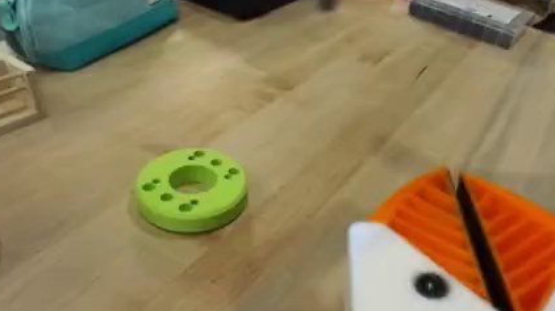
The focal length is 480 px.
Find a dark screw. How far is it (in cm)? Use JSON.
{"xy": [430, 284], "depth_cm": 11.7}
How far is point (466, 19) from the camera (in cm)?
79.0
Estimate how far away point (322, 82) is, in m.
0.600
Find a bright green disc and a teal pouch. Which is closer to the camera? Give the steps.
Bright green disc: at (191, 183), depth ≈ 41.0 cm
Teal pouch: at (88, 3), depth ≈ 54.1 cm
Comparison: 41.0 < 54.1
Closer: bright green disc
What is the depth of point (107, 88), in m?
0.515
